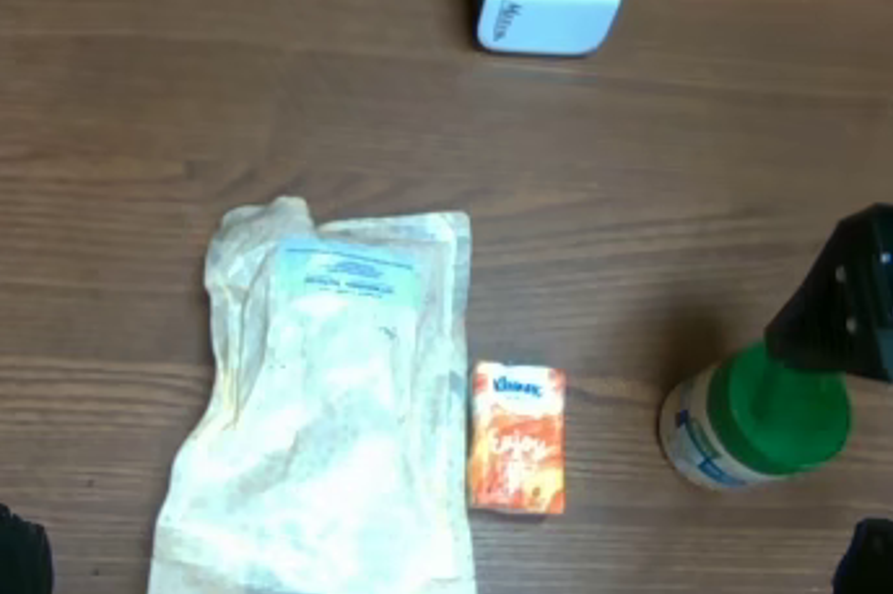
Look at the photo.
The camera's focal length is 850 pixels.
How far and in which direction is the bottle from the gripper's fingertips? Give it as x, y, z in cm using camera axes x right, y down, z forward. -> 15.7, 4.5, 31.1
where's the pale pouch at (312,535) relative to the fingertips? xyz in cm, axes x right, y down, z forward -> -5.7, 10.0, 30.8
